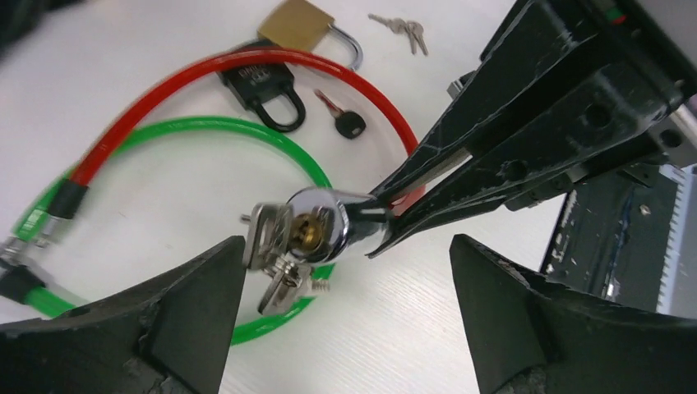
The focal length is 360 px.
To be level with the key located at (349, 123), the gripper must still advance 18.6 centimeters.
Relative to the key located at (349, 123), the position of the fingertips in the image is lower.
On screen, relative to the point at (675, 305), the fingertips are higher.
